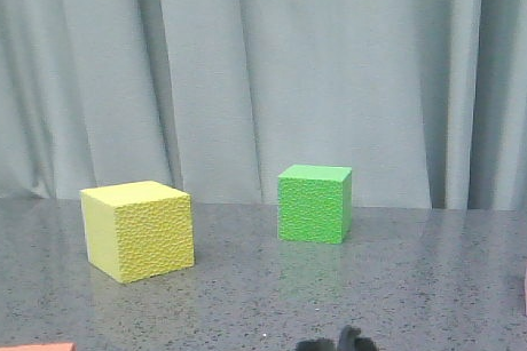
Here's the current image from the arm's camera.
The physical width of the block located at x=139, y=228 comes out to 8.2 centimetres.
